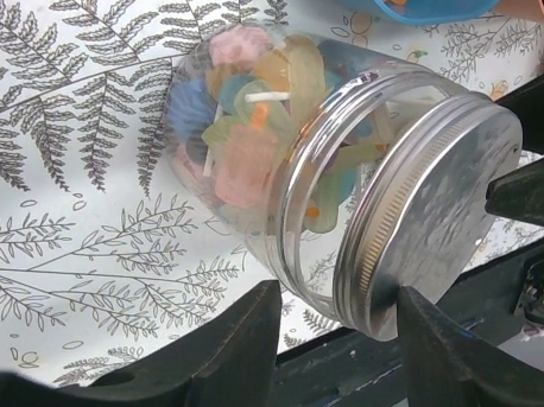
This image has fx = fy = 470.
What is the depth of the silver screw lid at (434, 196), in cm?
14.0
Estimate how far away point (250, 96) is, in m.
0.14
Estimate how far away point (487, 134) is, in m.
0.14
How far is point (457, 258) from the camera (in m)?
0.17
